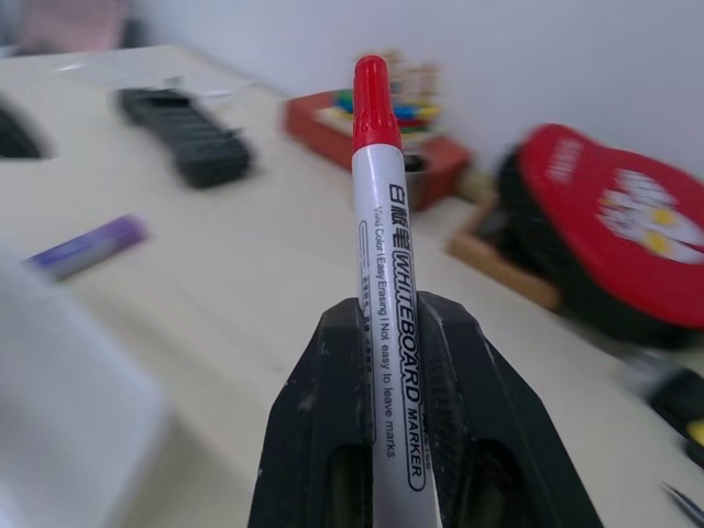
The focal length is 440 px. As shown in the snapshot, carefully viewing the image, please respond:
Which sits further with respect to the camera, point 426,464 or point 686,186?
point 686,186

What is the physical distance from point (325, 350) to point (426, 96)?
1.735ft

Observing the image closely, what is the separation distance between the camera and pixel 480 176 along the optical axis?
54.8 centimetres

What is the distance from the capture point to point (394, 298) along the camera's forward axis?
0.090 metres

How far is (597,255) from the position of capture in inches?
13.77

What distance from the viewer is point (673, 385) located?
35.2 centimetres

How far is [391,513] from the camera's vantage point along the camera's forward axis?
75 millimetres

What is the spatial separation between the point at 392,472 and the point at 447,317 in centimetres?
3.0

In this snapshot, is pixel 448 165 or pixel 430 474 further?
pixel 448 165

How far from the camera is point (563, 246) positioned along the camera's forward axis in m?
0.363

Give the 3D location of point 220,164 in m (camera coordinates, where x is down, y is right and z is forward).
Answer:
(-0.107, -0.134, 0.463)

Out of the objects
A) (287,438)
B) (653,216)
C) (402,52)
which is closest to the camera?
(287,438)

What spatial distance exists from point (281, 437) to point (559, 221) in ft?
1.178

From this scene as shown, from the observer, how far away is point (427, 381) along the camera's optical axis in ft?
0.271

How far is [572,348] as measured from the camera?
1.272 ft

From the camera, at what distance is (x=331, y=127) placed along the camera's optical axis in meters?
0.547

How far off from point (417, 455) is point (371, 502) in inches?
0.81

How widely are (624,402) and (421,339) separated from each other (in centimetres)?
34.9

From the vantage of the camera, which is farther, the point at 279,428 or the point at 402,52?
the point at 402,52

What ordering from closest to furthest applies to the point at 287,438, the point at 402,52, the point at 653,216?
1. the point at 287,438
2. the point at 653,216
3. the point at 402,52

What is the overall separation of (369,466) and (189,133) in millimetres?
506

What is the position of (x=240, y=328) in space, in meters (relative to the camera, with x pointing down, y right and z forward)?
(0.049, -0.080, 0.328)

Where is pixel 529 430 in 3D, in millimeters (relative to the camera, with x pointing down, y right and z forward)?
(23, 26, 61)
